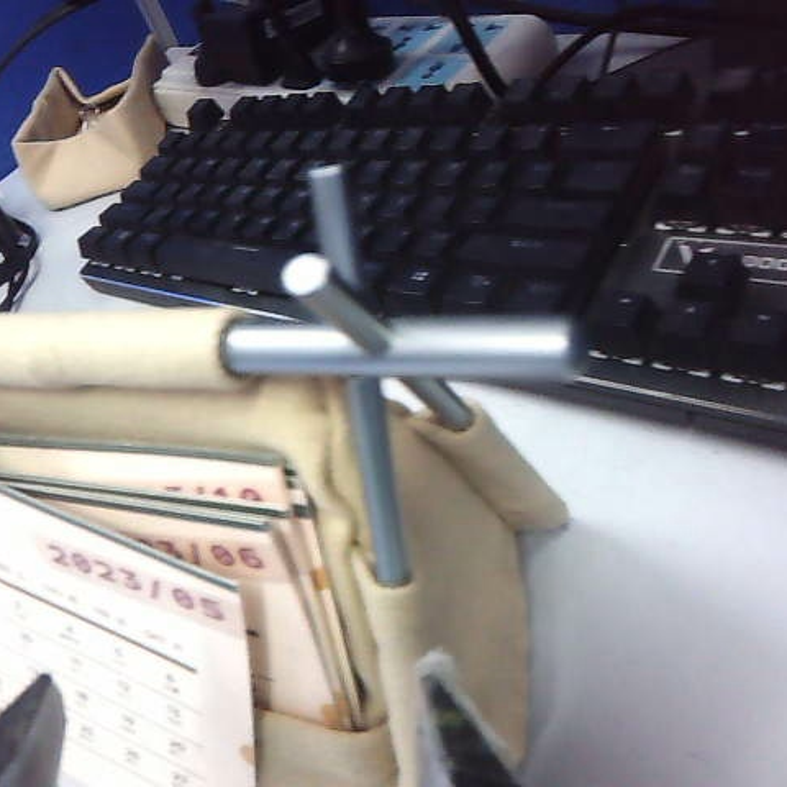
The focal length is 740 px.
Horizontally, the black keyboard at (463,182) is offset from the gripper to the right.
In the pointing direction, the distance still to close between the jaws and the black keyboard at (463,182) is 0.240 meters.
